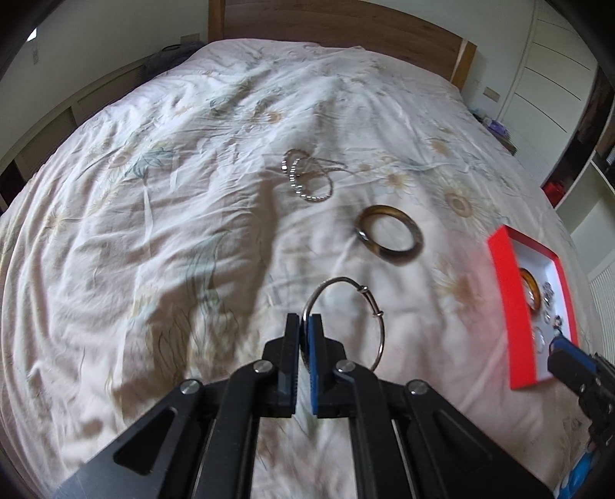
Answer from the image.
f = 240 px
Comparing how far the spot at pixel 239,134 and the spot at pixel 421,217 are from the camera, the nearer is the spot at pixel 421,217.
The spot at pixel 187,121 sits 31.8 cm from the camera.
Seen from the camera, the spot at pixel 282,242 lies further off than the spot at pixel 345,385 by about 15.9 cm.
